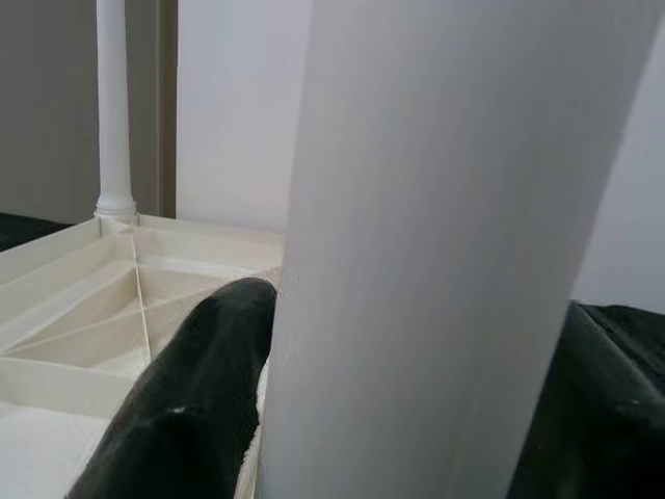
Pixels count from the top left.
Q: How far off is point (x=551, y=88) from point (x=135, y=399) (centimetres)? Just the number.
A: 7.1
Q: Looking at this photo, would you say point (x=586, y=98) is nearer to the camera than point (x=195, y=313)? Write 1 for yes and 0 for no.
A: 1
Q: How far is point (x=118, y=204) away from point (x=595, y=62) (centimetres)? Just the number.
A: 62.1
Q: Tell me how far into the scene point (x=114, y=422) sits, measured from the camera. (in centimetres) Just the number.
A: 6.3
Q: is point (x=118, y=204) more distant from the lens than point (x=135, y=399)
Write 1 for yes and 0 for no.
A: 1
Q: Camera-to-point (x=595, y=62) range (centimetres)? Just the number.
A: 5.4
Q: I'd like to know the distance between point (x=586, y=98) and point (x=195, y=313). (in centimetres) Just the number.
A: 6.9
